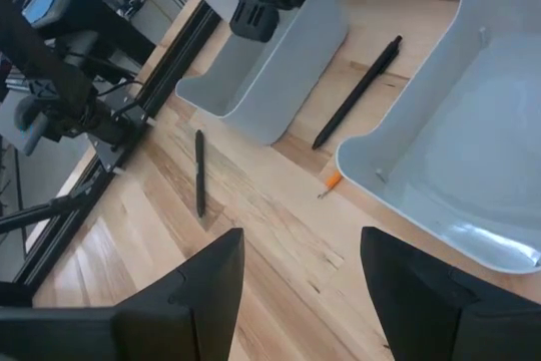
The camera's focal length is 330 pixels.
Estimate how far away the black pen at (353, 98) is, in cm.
33.2
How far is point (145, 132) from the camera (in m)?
0.589
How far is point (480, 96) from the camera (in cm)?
26.5
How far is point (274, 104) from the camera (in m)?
0.350
